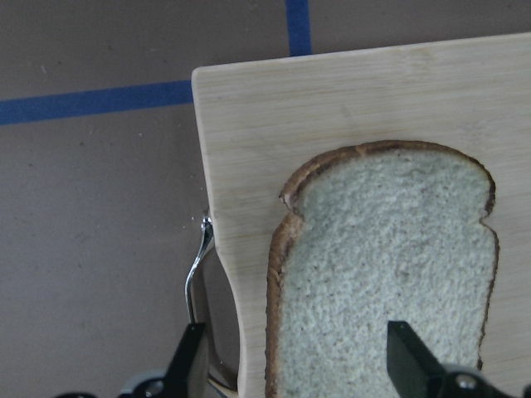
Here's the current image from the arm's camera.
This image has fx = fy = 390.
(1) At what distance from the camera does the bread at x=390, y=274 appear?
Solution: 174 millimeters.
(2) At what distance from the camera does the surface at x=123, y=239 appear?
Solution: 181 millimeters.
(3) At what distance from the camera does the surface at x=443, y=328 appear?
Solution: 185 millimeters.
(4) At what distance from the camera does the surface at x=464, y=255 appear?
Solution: 175 millimeters.
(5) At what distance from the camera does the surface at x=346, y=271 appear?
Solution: 171 millimeters.
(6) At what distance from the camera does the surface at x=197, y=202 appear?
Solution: 182 millimeters.
